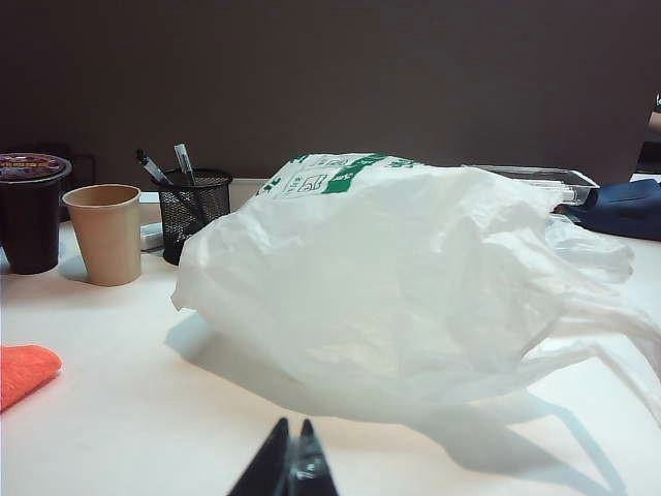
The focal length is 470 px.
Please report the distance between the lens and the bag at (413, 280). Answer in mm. The camera is 314 mm from the bag at (413, 280).
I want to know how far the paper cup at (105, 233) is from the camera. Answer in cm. 47.2 cm, roughly.
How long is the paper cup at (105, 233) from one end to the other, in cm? It's 11.0 cm long.
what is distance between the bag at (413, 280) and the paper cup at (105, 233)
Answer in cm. Just about 32.7 cm.
